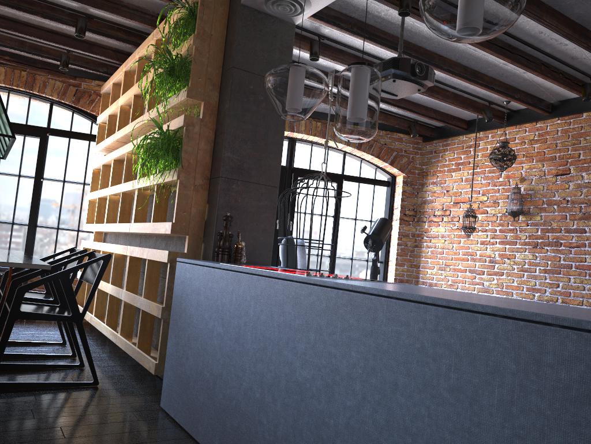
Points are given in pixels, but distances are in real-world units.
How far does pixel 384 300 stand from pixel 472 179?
14.9 ft

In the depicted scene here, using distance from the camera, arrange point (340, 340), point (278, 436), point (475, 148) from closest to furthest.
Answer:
point (340, 340), point (278, 436), point (475, 148)

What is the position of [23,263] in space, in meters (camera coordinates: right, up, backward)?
(-1.43, -0.20, -2.69)

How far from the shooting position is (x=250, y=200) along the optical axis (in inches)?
124

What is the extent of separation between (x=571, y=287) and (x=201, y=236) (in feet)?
11.9

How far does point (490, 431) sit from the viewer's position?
1.11m

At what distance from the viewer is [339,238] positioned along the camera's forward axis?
44.1 meters

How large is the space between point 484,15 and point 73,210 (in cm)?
4243

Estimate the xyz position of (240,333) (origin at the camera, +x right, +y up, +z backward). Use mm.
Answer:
(-231, -455, -2147)

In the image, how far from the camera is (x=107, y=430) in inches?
96.3

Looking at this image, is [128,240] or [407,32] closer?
[407,32]

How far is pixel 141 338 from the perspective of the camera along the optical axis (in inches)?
134

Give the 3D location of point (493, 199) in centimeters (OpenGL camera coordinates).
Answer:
(219, 28, -567)

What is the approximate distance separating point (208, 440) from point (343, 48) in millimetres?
3340

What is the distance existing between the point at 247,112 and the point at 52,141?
135 feet

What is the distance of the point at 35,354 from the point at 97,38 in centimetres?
283

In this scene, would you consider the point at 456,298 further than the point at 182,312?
No

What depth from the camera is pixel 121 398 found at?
2962 mm

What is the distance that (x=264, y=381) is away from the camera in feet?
6.35

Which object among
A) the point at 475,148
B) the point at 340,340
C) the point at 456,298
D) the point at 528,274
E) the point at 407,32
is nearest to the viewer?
the point at 456,298

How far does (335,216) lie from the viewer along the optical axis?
6612 mm

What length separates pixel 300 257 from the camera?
485 centimetres

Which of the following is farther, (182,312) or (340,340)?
(182,312)
